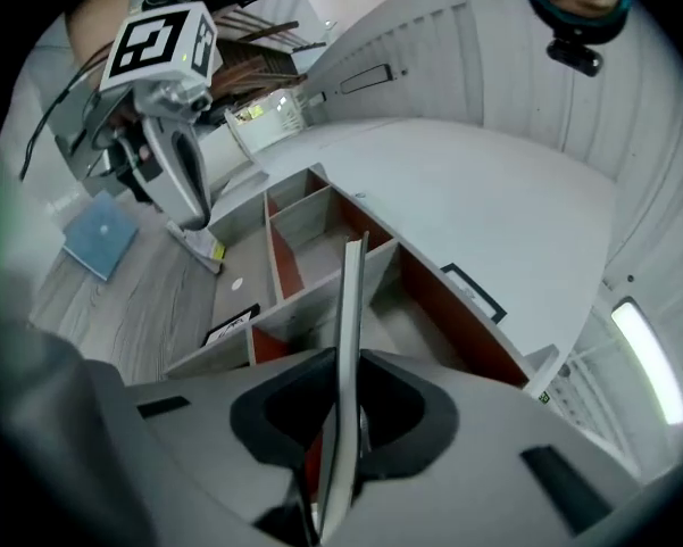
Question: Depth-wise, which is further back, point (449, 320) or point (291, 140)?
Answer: Point (291, 140) is more distant.

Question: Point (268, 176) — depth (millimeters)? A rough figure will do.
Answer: It's 1327 millimetres away.

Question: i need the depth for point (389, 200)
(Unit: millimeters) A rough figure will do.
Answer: Point (389, 200) sits about 553 millimetres away.

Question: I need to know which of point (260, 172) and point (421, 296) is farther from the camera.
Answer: I think point (260, 172).

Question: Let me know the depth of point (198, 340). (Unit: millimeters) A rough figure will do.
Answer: The depth is 390 millimetres.

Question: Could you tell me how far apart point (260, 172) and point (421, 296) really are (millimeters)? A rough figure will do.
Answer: Best guess: 2052 millimetres.

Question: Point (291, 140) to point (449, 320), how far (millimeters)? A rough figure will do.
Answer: 3845 millimetres or so.

